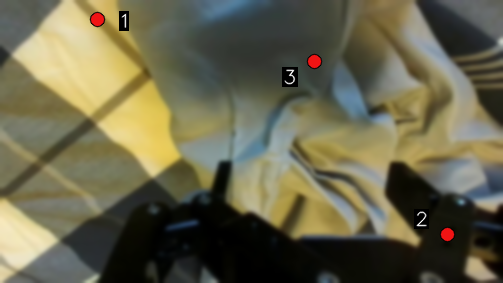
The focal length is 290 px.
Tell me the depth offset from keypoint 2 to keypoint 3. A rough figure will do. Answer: Around 9 cm
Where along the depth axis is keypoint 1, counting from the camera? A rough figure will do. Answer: Around 22 cm
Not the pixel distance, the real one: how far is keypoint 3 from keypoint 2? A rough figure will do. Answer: Around 12 cm
